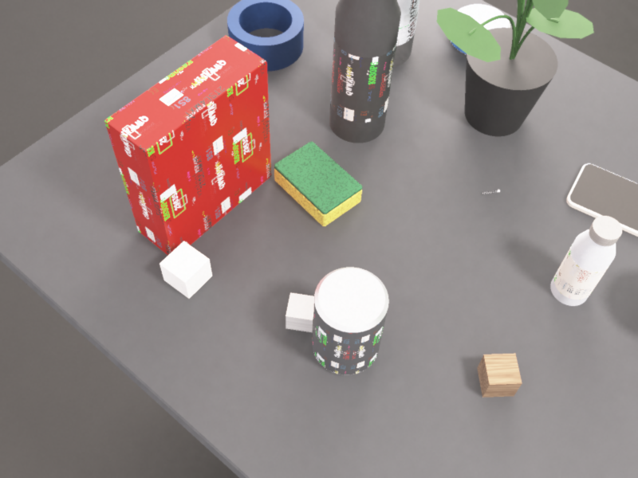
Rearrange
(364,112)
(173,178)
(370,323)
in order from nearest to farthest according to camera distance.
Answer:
1. (370,323)
2. (173,178)
3. (364,112)

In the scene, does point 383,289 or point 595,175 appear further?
point 595,175

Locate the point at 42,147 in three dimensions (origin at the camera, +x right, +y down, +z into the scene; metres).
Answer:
(-0.362, -0.120, 0.970)

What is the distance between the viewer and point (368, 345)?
2.462 ft

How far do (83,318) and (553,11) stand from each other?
0.613 m

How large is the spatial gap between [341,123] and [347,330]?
350mm

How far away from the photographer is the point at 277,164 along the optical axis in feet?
3.035

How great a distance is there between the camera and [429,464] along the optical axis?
0.752 metres

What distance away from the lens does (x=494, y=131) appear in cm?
99.3

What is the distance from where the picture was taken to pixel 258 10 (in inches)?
42.63

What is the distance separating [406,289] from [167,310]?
277 mm

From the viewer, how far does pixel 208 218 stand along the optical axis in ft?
2.914

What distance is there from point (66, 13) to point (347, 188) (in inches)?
63.06

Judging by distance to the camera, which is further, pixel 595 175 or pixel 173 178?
pixel 595 175

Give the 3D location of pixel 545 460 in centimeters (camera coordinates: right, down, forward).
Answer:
(23.1, 22.7, 75.7)

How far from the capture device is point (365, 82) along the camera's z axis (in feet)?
2.946

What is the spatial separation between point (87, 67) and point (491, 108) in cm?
143.3

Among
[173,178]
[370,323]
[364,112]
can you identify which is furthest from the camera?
[364,112]

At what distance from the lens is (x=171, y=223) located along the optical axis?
32.64 inches

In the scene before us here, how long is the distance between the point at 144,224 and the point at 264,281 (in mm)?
155

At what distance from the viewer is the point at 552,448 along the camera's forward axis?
30.09 inches

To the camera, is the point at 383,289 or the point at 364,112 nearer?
the point at 383,289

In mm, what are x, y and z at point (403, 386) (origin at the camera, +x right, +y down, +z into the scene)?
(92, 159, 798)
